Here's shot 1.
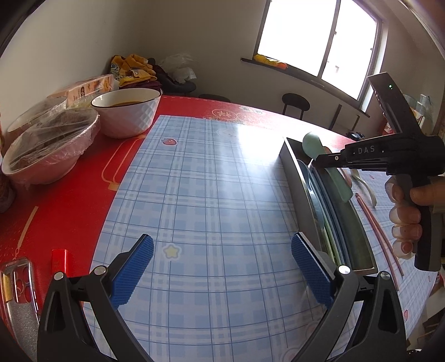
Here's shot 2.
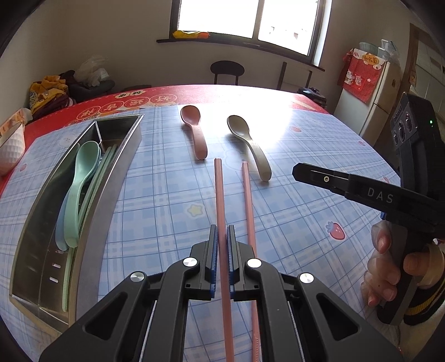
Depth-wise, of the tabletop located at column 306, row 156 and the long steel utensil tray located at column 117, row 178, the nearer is the long steel utensil tray.
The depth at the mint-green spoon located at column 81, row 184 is 14.1 centimetres.
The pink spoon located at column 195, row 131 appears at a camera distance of 24.0 centimetres.
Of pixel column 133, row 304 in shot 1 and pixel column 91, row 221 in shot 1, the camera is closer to pixel column 133, row 304 in shot 1.
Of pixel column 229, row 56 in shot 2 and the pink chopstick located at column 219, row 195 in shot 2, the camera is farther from pixel column 229, row 56 in shot 2.
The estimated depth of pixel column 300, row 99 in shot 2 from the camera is 58.0 centimetres.
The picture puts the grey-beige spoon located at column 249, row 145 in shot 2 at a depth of 23.2 centimetres.
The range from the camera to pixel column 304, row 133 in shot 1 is 50.1 centimetres.
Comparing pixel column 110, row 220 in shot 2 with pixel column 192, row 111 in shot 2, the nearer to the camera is pixel column 110, row 220 in shot 2.
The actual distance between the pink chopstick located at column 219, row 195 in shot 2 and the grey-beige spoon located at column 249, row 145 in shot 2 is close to 11.1 centimetres.
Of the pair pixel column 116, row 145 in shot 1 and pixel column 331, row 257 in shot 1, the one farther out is pixel column 116, row 145 in shot 1.
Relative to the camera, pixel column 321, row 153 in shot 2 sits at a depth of 28.3 centimetres.
